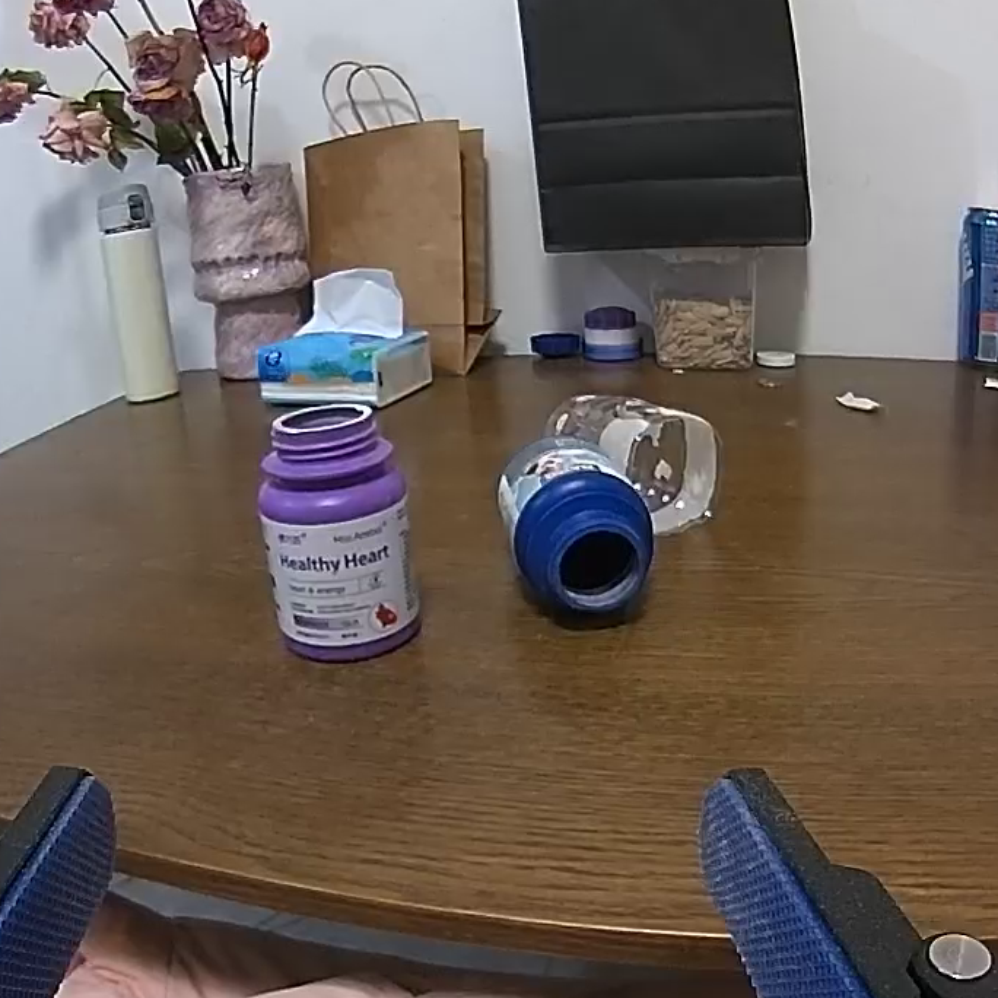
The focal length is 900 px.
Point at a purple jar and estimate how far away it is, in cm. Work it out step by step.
Location: (339, 556)
Opposite edges: (262, 541), (409, 524)
Size in the image = sqrt((409 - 262)**2 + (541 - 524)**2) = 148 px
Actual size ~ 6.2 cm
Depth = focal length * actual size / size in the image = 900 * 6.2 / 148 = 37.7 cm
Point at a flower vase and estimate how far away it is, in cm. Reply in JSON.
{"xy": [251, 264], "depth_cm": 93.9}
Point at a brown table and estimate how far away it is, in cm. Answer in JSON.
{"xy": [861, 709], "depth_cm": 30.2}
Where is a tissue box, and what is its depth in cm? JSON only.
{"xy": [346, 362], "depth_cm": 79.3}
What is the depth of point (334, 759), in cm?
31.7
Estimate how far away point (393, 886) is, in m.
0.25
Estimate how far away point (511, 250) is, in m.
0.95
